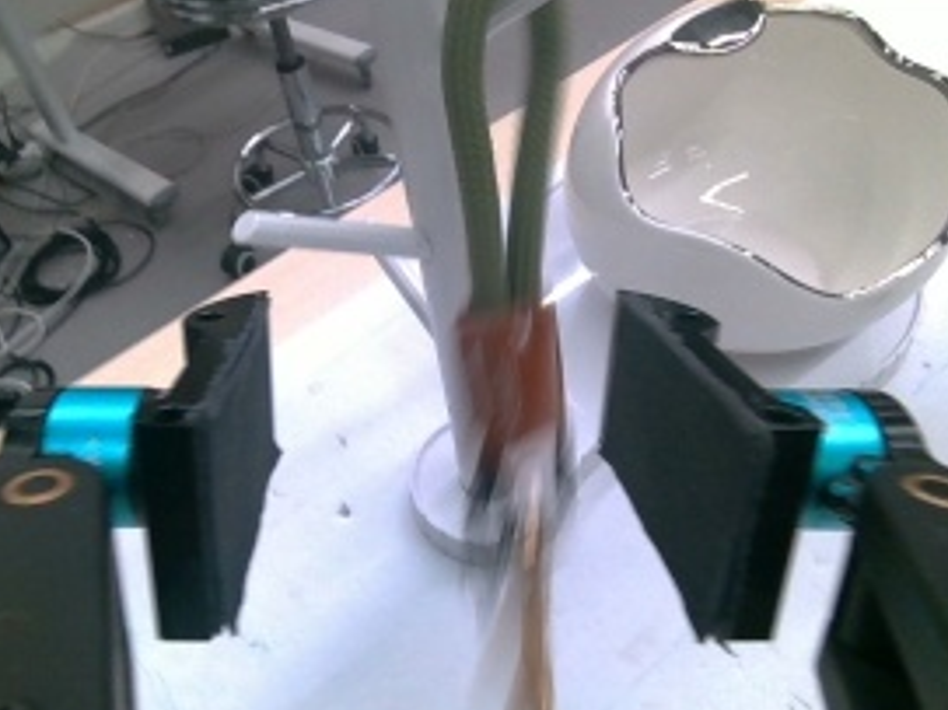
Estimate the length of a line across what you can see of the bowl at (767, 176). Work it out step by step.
Real size ≈ 12.4 cm
Edges: (600, 81), (941, 261)
Apparent size = √((941 − 600)² + (261 − 81)²) = 386 px
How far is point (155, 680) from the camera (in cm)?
26.9
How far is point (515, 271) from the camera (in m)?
0.154
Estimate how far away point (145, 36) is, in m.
2.066
